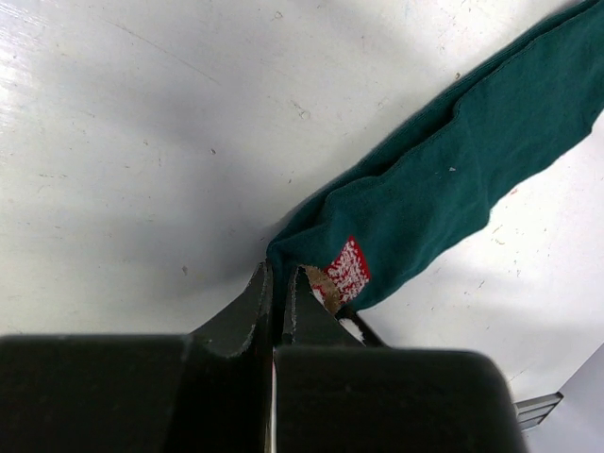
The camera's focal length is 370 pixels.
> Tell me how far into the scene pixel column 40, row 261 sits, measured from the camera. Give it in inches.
Estimated at 4.8 inches.
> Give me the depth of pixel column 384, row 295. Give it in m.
The camera is 0.203 meters from pixel column 384, row 295.
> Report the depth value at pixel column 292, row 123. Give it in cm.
Depth: 13.8 centimeters.
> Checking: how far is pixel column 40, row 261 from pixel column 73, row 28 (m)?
Roughly 0.075 meters in a straight line.
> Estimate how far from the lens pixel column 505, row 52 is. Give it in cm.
That's 16.5 centimeters.
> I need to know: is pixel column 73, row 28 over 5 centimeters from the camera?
Yes.
